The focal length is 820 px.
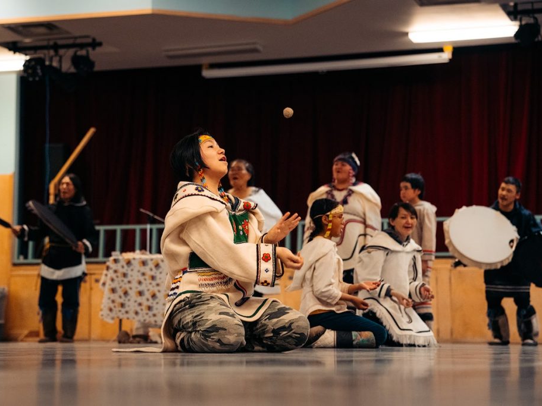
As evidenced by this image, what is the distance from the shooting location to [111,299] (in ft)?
21.7

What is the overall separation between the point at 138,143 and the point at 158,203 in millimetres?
786

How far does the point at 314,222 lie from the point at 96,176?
19.2 feet

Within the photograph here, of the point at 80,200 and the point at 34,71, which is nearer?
the point at 80,200

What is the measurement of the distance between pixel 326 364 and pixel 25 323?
6.54 metres

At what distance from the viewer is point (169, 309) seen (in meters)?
3.45

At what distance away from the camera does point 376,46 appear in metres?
8.36

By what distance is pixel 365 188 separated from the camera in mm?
5760

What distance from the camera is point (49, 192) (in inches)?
374

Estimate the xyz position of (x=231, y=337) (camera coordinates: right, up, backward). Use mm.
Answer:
(-158, -534, -3245)

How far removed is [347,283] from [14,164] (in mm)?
5462

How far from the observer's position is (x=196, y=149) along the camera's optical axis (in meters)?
3.63

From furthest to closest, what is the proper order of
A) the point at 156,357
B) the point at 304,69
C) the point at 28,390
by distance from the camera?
the point at 304,69, the point at 156,357, the point at 28,390

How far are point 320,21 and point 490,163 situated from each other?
2652 mm

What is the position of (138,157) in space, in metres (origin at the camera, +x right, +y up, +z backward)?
(-1.60, 0.55, -9.90)

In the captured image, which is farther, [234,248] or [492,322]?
[492,322]

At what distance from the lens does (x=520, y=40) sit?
7.02m

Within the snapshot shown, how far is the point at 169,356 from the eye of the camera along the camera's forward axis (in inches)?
120

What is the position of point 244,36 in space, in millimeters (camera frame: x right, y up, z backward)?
(-261, 1623, -7962)

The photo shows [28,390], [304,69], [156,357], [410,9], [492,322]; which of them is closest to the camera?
[28,390]

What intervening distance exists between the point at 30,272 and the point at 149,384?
7.19m

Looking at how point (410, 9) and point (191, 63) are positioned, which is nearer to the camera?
point (410, 9)

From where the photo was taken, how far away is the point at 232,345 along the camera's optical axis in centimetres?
327
